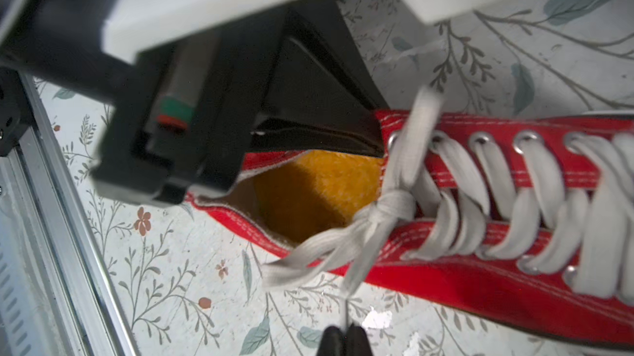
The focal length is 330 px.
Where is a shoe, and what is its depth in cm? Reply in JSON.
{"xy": [494, 231], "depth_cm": 12.5}
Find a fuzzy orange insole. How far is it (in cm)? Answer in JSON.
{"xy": [311, 195], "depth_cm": 19.7}
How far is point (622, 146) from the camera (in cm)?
11.3
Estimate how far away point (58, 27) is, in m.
0.068
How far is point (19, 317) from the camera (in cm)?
28.8
